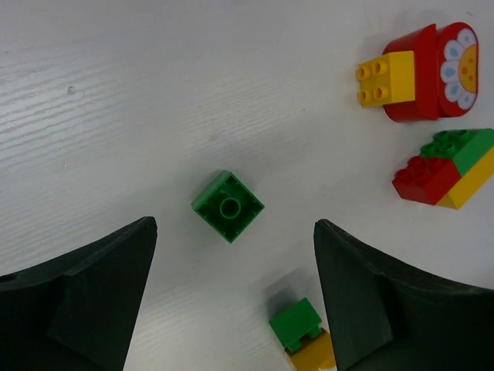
Input: Should the camera pan left to bring the yellow brick near <387, 77> to the centre of the shot?
Output: No
Input: With the camera turned upside down around its lens axis, which side of the square red studded plastic brick near <428, 178> would the green lego near <299, 321> be on, right or left?
Output: Right
Input: If I poke the right side of the square red studded plastic brick near <428, 178>, as seen in the image, does it move closer to the green brick near <227, 205>?
Output: Yes
Input: Were the yellow brick near <387, 77> swapped with the green brick near <227, 205>, would the yellow brick near <387, 77> move toward the right side of the frame?
Output: No
